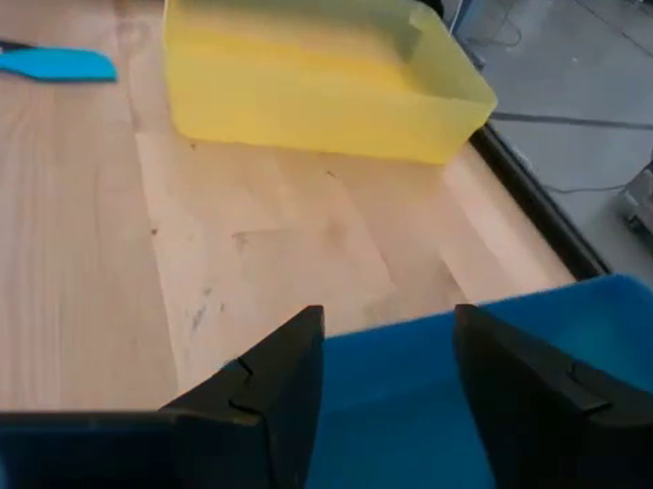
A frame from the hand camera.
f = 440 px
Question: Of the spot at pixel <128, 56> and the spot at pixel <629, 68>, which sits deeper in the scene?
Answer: spot at pixel <629, 68>

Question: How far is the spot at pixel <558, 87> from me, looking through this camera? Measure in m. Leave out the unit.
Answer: 3.0

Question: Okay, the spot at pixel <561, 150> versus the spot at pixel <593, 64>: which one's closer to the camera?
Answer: spot at pixel <561, 150>

